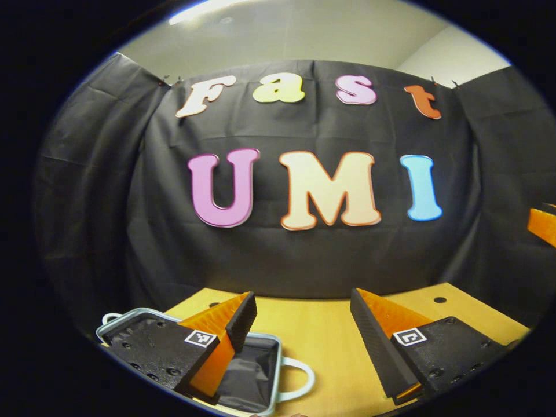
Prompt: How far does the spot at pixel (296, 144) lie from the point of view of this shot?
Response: 63.7 cm.

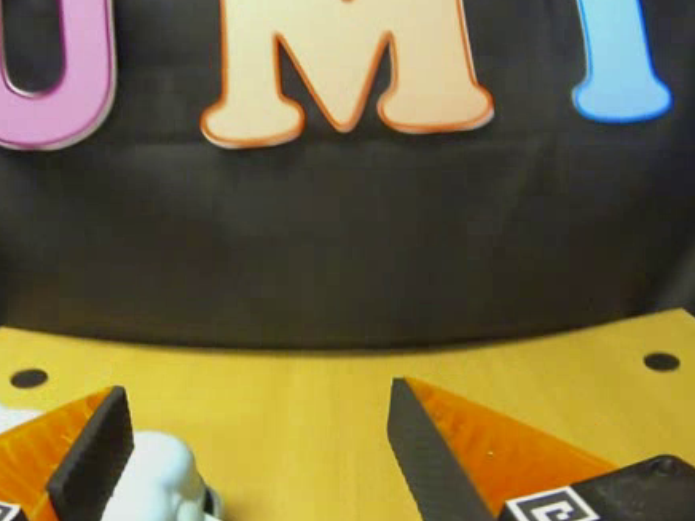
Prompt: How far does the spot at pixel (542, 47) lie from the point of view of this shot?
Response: 56.8 cm.

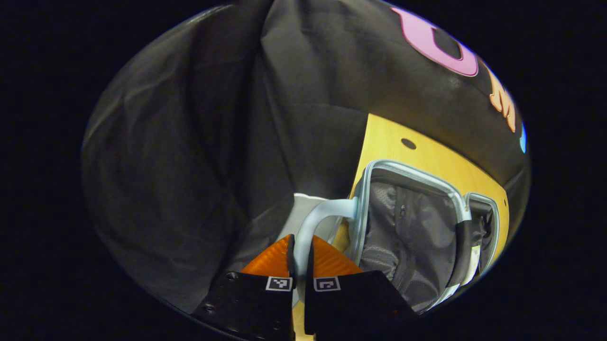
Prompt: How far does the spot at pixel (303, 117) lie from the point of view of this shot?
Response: 56.1 cm.

